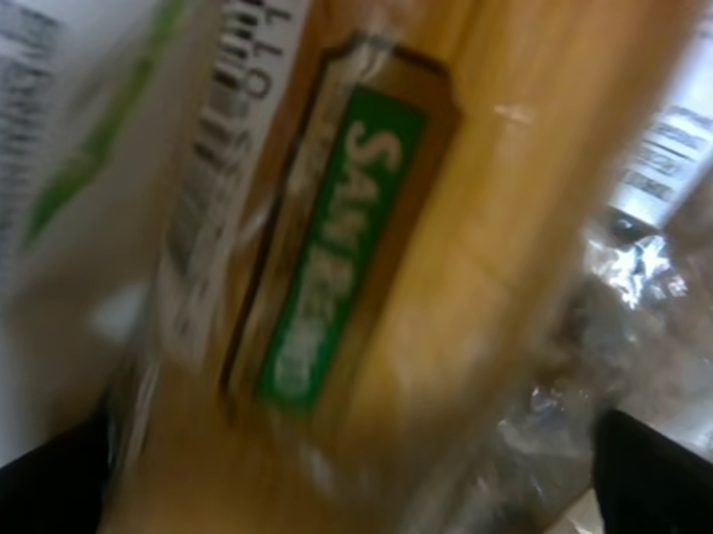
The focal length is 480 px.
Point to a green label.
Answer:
(382, 223)

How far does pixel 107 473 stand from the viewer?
8.5 centimetres

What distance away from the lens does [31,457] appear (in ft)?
0.229

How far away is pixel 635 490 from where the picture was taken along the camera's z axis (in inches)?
2.94

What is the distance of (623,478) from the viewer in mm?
78

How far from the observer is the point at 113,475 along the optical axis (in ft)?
0.279

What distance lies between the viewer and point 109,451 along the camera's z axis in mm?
85

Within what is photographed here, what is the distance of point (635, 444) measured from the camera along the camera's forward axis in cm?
7.7
